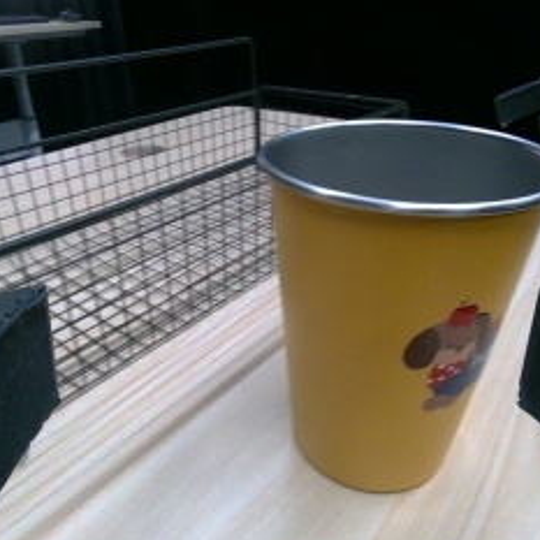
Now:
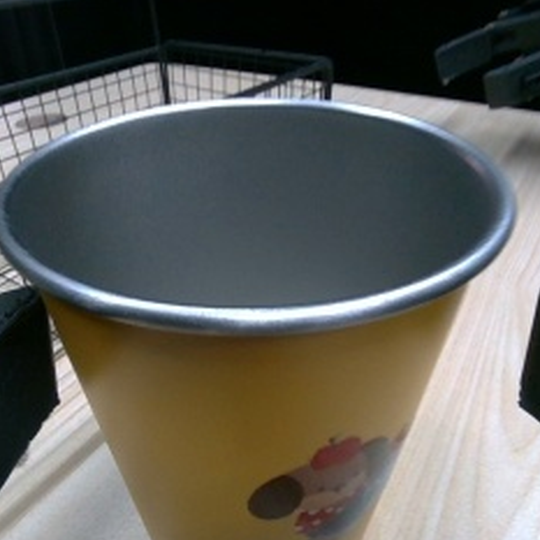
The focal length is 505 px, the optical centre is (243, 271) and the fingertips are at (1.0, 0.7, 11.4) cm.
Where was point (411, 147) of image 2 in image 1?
[495, 150]
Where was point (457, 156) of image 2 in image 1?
[531, 152]
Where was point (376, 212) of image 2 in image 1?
[470, 195]
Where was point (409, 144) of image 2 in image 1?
[493, 148]
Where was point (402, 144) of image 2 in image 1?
[488, 149]
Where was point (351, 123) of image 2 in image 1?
[452, 136]
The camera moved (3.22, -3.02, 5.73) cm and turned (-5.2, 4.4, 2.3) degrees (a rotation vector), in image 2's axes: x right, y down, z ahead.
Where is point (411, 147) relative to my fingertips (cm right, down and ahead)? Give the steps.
In image 1: (495, 150)
Lens distortion: small
With the camera's turn undone = (495, 150) rotated by (5.2, -4.4, -2.3) degrees = (448, 96)
Shift in y = 96 − 147 = -51 px
Pixels from centre = 96 − 271 = -175 px
Depth = (focal length × move down − pixels from centre × move ahead) ÷ shift = (505 × (-3.02) − (-175) × 5.73) ÷ (-51) = (-1525.1 − (-1002.75)) ÷ (-51) = -522.35 ÷ (-51) = 10.2 cm
Right of the camera = (x − centre x) × depth ÷ focal length = (411 − 243) × 10.2 ÷ 505 = 3.4 cm
Down from the camera = (y − centre y) × depth ÷ focal length = (147 − 271) × 10.2 ÷ 505 = -2.5 cm
Offset = (right, down, depth) − fingertips = (3.4, -2.5, 10.2) − (1.0, 0.7, 11.4) = (2.4, -3.2, -1.2) cm
Between the fingers? no
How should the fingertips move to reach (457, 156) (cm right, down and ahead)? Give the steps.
In image 1: (531, 152)
Lens distortion: small
With the camera's turn undone = (531, 152) rotated by (5.2, -4.4, -2.3) degrees = (483, 98)
Shift in y = 98 − 156 = -58 px
Pixels from centre = 98 − 271 = -173 px
Depth = (focal length × move down − pixels from centre × move ahead) ÷ shift = (505 × (-3.02) − (-173) × 5.73) ÷ (-58) = (-1525.1 − (-991.29)) ÷ (-58) = -533.81 ÷ (-58) = 9.2 cm
Right of the camera = (x − centre x) × depth ÷ focal length = (457 − 243) × 9.2 ÷ 505 = 3.9 cm
Down from the camera = (y − centre y) × depth ÷ focal length = (156 − 271) × 9.2 ÷ 505 = -2.1 cm
Offset = (right, down, depth) − fingertips = (3.9, -2.1, 9.2) − (1.0, 0.7, 11.4) = (2.9, -2.8, -2.2) cm
Between the fingers? no
